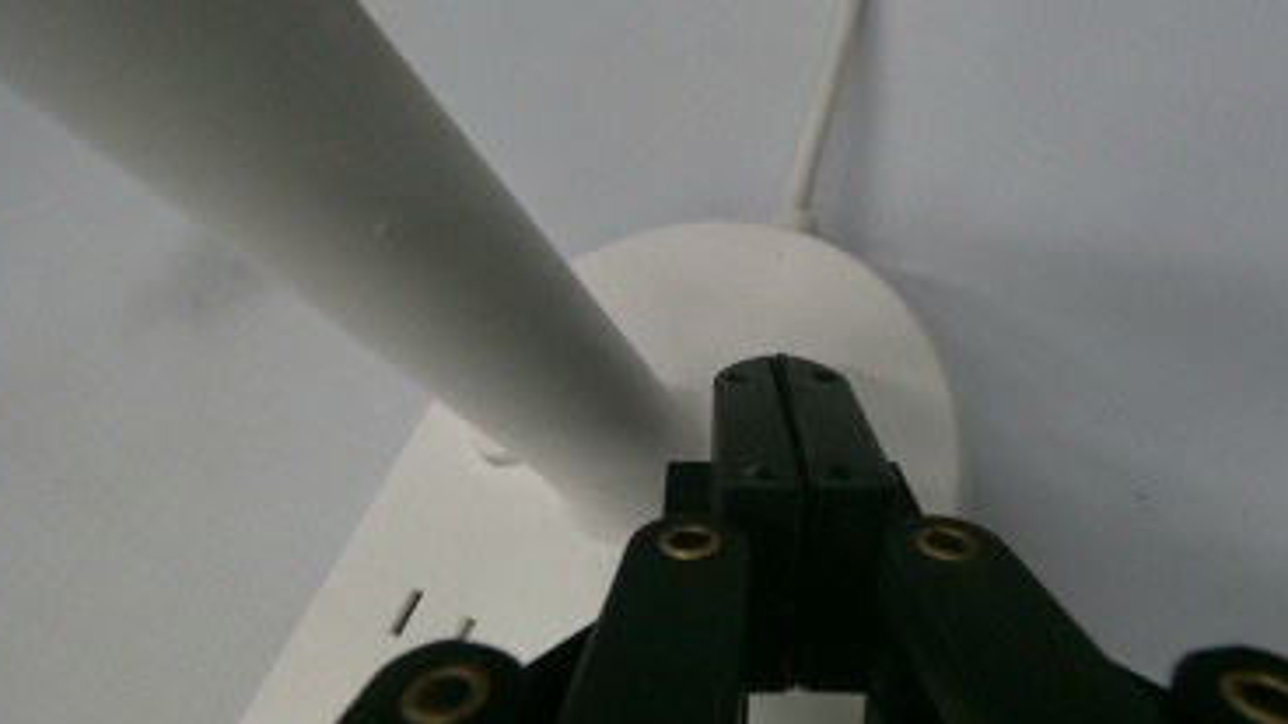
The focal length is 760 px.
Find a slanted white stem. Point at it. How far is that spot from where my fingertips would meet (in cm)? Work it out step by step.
Where the fingertips would meet: pixel (755, 407), depth ≈ 11.2 cm
Slanted white stem: pixel (372, 243), depth ≈ 6.5 cm
Forward = object depth - fingertip depth = 6.5 - 11.2 = -4.7 cm
Right of the fingertips ≈ -3.6 cm
Down from the fingertips ≈ -1.7 cm
Straight-line distance = √(forward² + right² + down²) = √((-4.7)² + (-3.6)² + (-1.7)²) = 6.2 cm
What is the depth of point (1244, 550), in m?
0.115
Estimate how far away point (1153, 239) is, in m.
0.143
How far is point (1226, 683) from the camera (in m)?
0.055
